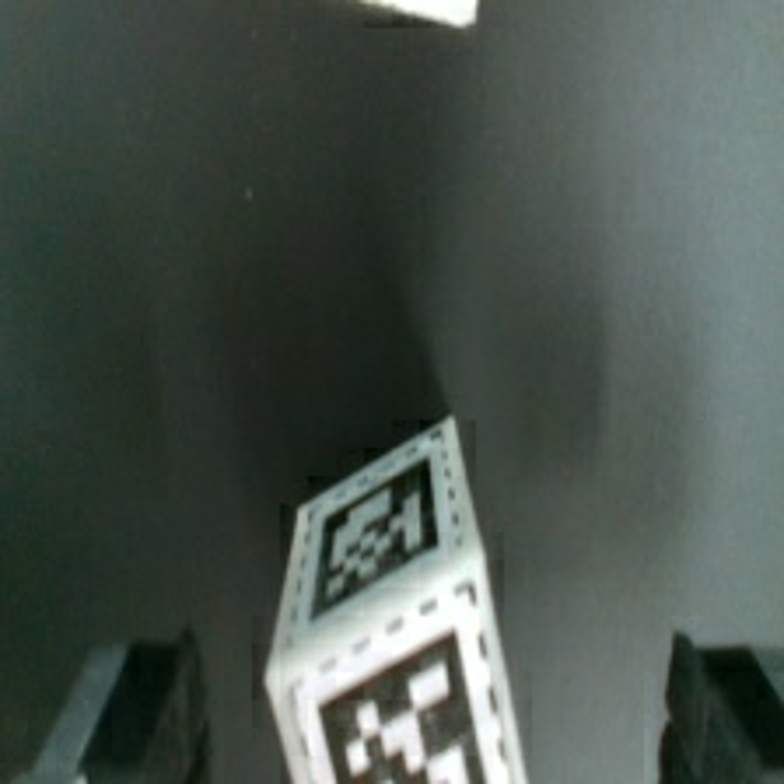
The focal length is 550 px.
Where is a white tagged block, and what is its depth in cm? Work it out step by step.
Pixel: (386, 666)
Edge pixels: (273, 642), (493, 600)
Size in pixels = √((493 − 273)² + (642 − 600)²) = 224 px
Real size ≈ 3.1 cm
Depth = focal length × real size ÷ size in pixels = 550 × 3.1 ÷ 224 = 7.6 cm
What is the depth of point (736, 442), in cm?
10.2
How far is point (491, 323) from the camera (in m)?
0.097
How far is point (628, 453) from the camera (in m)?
0.102
